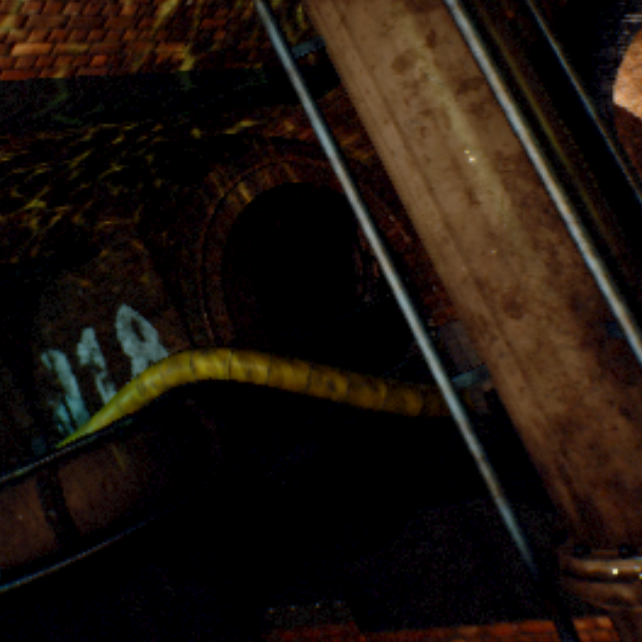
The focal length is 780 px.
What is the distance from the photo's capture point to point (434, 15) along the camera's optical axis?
4123 millimetres

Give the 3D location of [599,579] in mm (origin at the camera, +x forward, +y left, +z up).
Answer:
(4315, -1332, -1213)

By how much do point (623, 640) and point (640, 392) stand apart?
1368 millimetres

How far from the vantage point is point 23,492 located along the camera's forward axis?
351 inches

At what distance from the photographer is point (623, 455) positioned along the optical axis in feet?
13.8

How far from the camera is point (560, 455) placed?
439 centimetres

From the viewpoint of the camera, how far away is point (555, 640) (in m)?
7.15

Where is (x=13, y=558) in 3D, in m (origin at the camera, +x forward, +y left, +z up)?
(9.00, 3.48, -2.57)

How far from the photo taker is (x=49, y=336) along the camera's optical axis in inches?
568

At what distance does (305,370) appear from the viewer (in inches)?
391

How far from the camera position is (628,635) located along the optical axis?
4.56 m

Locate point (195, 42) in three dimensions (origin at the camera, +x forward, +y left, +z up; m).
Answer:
(5.78, 1.00, 2.20)

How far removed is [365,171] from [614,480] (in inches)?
226

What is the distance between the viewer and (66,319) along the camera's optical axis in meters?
14.0

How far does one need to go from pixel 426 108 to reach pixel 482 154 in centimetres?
39
